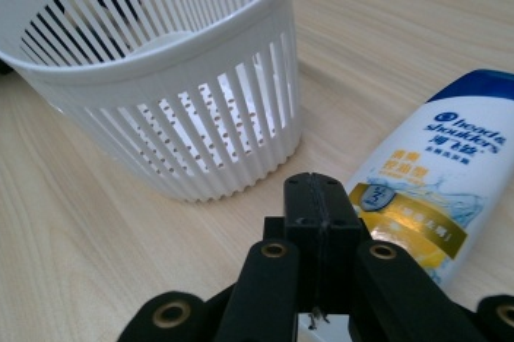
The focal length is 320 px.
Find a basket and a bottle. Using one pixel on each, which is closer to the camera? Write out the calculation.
Basket: pixel (168, 72), depth ≈ 10.8 cm
Bottle: pixel (425, 187), depth ≈ 13.4 cm
Compare the depths: 10.8 < 13.4
Closer to the camera: basket
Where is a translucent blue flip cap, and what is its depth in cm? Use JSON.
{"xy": [484, 82], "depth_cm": 16.5}
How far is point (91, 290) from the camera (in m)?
0.17
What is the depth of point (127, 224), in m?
0.19
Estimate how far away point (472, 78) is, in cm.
17.0
